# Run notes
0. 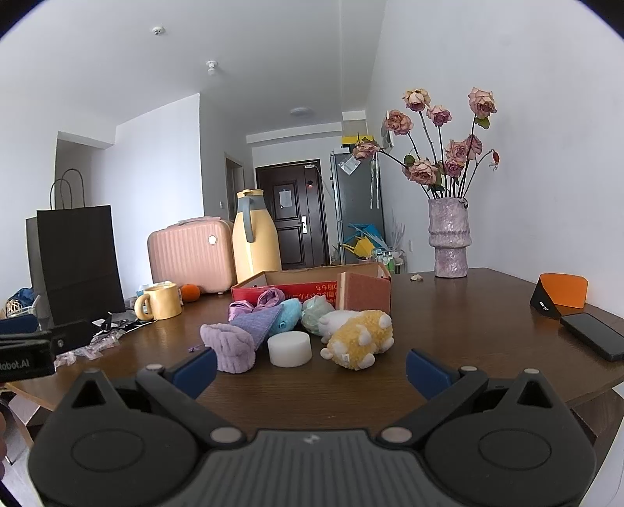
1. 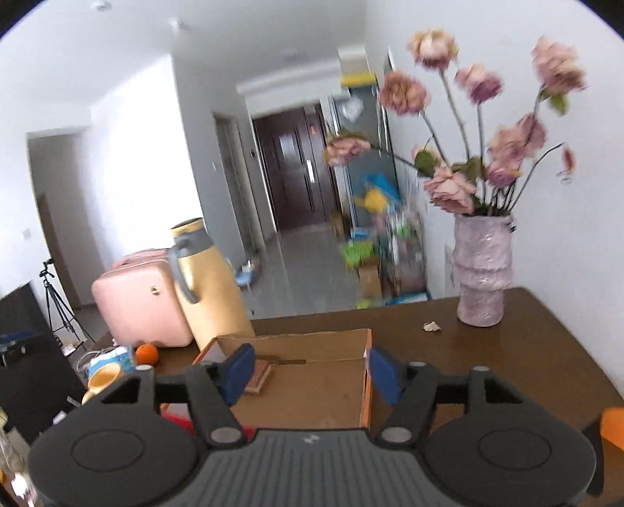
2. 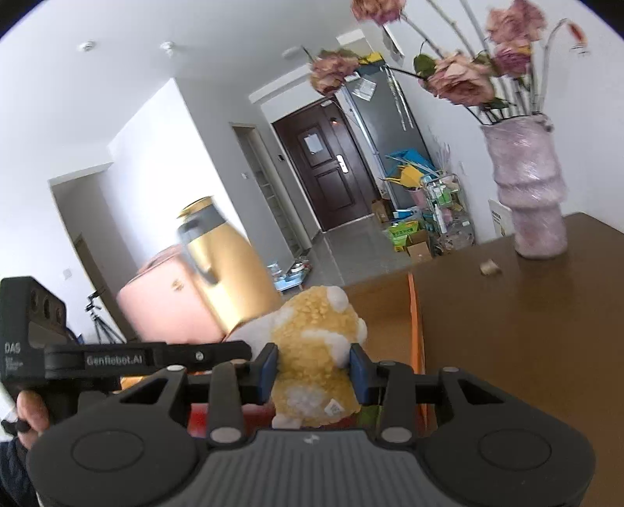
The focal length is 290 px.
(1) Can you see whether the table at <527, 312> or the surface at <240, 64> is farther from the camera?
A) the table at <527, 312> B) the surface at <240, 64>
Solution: B
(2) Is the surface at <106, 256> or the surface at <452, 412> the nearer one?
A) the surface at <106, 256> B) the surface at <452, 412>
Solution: B
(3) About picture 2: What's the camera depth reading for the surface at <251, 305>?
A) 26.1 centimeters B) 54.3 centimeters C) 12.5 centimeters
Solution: B
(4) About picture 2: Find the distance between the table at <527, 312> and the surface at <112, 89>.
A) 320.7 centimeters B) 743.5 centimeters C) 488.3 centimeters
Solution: A
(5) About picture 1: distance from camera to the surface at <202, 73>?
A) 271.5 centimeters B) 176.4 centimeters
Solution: A
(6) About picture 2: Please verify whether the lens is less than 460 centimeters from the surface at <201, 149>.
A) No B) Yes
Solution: B
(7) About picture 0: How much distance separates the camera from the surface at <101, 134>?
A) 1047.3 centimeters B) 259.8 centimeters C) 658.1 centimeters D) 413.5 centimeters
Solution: B
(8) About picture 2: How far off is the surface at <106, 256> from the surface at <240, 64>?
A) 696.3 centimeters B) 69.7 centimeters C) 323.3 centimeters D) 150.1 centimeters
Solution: C
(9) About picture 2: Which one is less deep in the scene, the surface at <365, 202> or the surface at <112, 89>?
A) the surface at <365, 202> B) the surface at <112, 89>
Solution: B
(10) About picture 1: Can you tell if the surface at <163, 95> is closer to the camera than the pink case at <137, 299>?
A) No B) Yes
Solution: A
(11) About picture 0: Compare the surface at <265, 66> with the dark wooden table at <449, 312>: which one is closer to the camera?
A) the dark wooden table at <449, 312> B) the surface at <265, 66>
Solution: A
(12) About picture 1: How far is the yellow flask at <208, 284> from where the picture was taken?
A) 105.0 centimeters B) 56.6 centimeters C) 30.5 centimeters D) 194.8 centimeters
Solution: B
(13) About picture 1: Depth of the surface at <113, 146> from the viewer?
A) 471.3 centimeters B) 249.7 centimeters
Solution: B
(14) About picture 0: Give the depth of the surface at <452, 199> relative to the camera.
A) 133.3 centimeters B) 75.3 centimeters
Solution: B
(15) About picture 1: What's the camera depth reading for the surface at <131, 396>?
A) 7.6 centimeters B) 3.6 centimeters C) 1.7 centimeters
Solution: A
